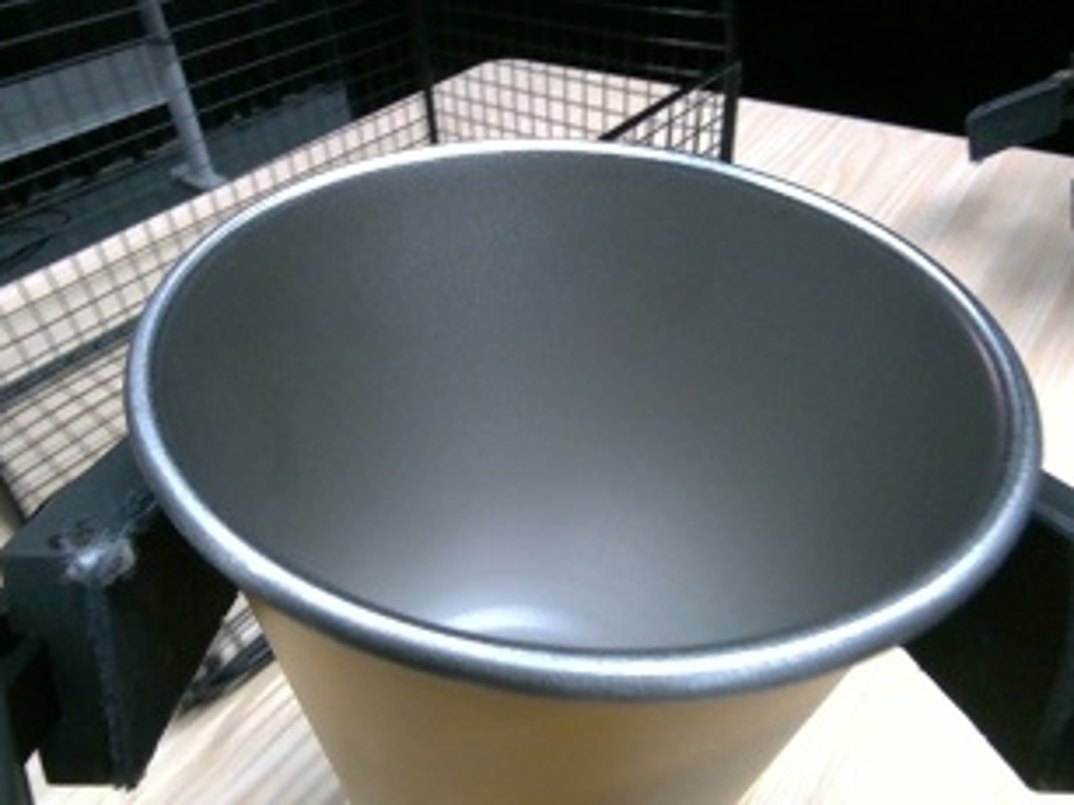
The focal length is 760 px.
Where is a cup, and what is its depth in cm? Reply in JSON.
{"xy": [582, 414], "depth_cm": 12.2}
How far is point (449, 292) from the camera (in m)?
0.11
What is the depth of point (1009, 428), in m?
0.06
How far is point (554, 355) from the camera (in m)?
0.12
